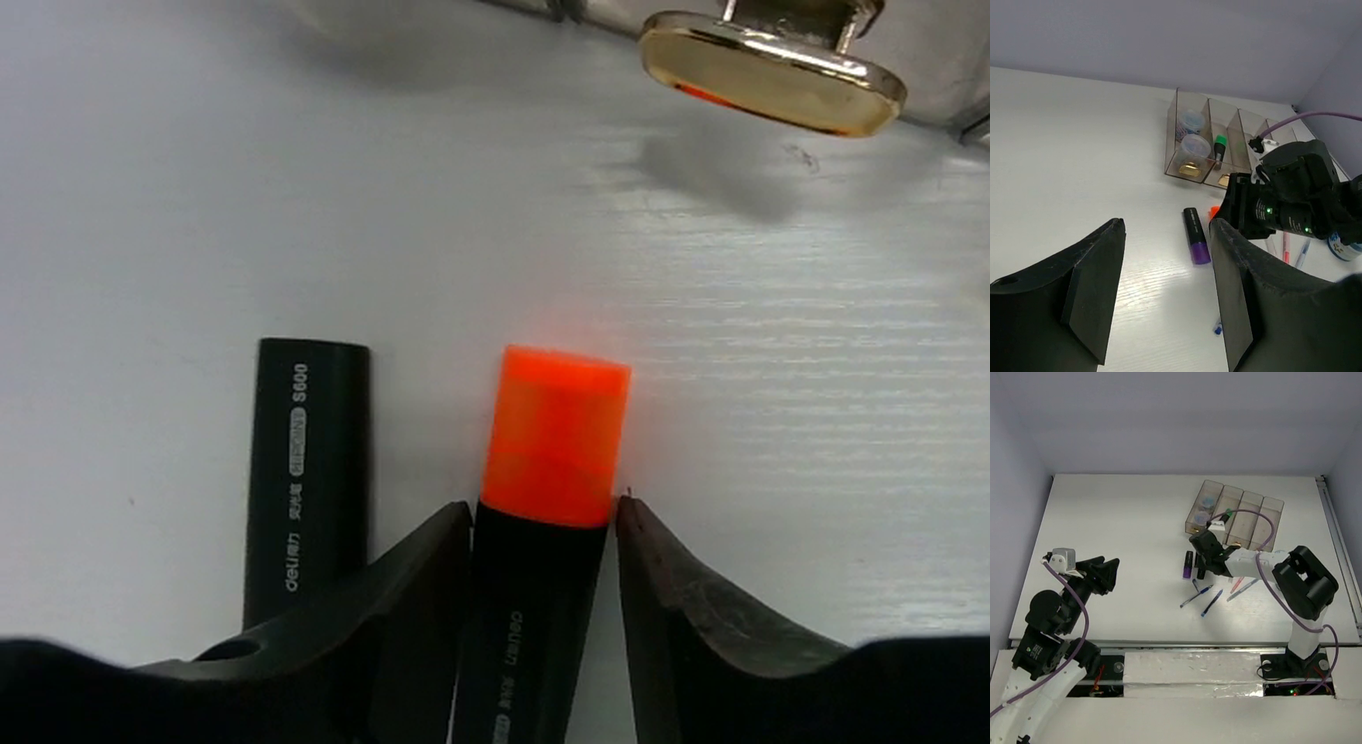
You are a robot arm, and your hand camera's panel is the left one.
Q1. So if I just push forward from here, do I pass within 4 centimeters of the orange-capped marker at <556, 434>? Answer yes or no.
A1. yes

Q2. At what distance from the camera does the orange-capped marker at <556, 434> appear? Roughly is fine.
A2. about 13 centimeters

